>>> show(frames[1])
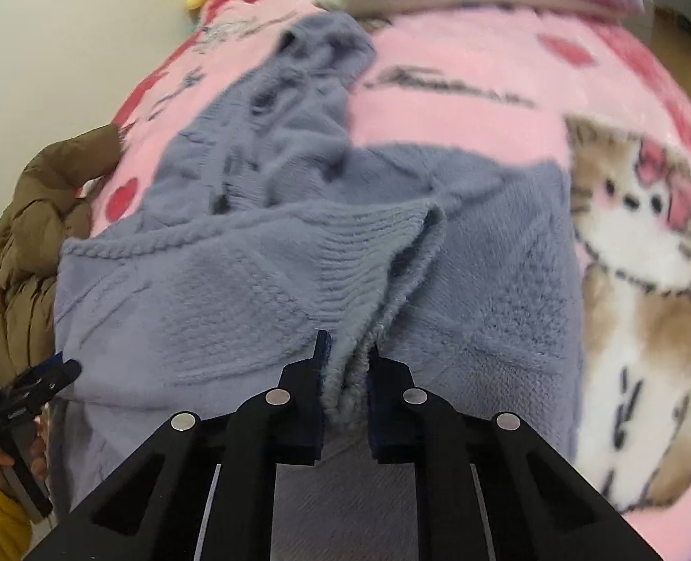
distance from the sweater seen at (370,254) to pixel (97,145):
52.9 cm.
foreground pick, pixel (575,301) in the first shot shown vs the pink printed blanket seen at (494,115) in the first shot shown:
Pixel (575,301) in the first shot shown.
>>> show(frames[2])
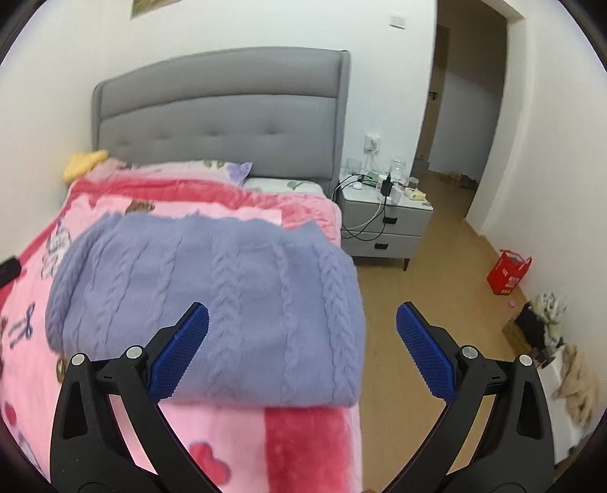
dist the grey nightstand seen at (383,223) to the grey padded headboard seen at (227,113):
93.9 cm.
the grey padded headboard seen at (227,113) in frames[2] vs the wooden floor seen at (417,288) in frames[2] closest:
The grey padded headboard.
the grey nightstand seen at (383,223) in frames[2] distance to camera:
109.9 cm.
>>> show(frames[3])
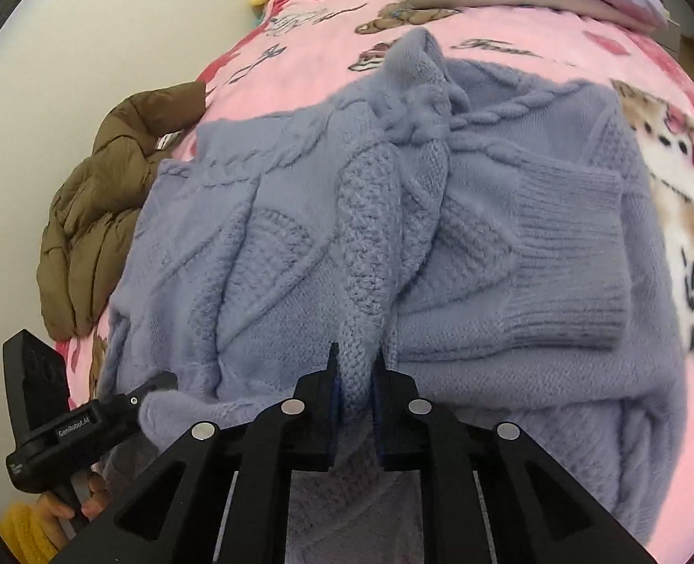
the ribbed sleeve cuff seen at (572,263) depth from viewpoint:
10.3 cm.
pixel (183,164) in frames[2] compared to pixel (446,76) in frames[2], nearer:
Pixel (183,164) in frames[2].
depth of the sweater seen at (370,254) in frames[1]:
13.4 cm.
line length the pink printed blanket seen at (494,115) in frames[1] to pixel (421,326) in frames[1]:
18.9 cm.
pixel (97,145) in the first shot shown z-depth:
35.1 cm.
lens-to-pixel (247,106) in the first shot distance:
28.1 cm.
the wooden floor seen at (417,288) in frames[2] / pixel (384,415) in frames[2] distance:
75.3 cm.
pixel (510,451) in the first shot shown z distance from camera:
5.6 cm.
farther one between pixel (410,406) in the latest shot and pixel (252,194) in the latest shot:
Pixel (252,194) in the latest shot.
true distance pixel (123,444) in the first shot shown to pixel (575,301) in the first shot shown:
29.7 cm.
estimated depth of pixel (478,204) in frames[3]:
12.7 cm.
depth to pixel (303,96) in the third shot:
32.5 cm.
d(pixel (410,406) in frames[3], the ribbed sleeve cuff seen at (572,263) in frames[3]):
9.9 cm.
